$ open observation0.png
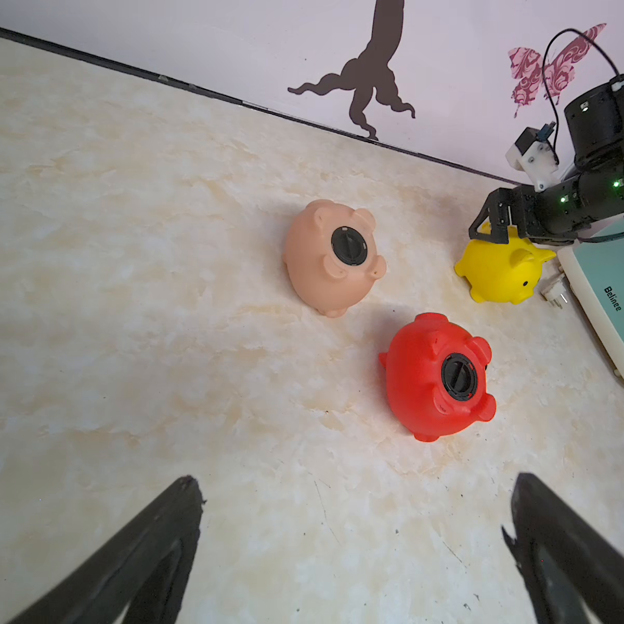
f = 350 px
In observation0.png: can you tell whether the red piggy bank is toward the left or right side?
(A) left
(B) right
B
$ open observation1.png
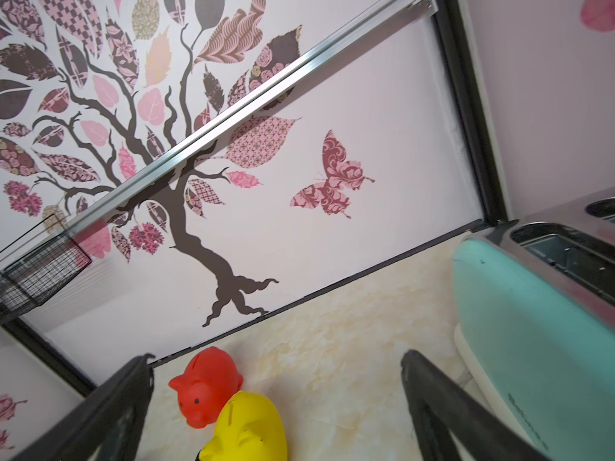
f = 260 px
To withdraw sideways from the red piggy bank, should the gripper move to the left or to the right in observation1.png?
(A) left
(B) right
B
